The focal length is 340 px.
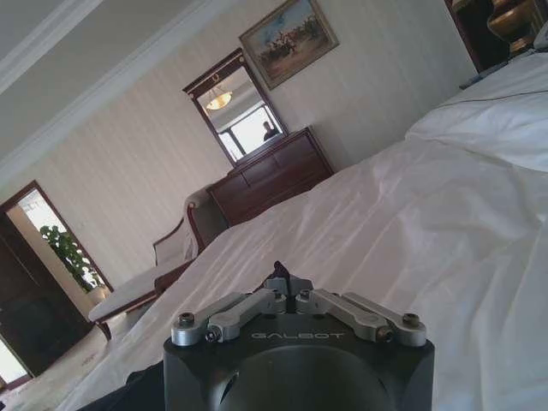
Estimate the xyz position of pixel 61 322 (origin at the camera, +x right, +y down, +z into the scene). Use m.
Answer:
(-2.806, 1.537, 4.462)

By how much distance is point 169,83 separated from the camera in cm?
355.7

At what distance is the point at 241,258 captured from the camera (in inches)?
43.71

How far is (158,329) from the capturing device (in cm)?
89.9

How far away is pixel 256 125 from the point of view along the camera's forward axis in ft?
11.508

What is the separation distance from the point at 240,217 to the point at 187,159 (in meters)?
0.992

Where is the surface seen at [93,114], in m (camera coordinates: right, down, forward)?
(-2.009, -1.069, 3.792)

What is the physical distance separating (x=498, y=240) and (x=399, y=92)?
312.6cm

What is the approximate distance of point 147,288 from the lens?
3.463 meters

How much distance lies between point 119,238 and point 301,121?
2.650 metres

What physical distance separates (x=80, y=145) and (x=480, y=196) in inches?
168.90

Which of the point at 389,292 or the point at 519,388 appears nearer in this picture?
the point at 519,388

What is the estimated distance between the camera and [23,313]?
4.143 meters

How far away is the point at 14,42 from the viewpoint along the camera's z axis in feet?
8.368

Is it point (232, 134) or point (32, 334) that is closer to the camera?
point (232, 134)

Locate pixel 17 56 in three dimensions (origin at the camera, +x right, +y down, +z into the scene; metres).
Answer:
(-2.010, -1.211, 2.647)

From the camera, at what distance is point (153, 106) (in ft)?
11.978

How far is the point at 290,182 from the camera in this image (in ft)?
10.293

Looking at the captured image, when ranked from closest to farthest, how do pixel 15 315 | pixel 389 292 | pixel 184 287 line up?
1. pixel 389 292
2. pixel 184 287
3. pixel 15 315

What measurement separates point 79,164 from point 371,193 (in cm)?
400.1

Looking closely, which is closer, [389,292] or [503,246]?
[503,246]

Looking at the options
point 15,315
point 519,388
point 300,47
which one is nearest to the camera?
point 519,388

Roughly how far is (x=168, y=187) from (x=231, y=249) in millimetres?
2793
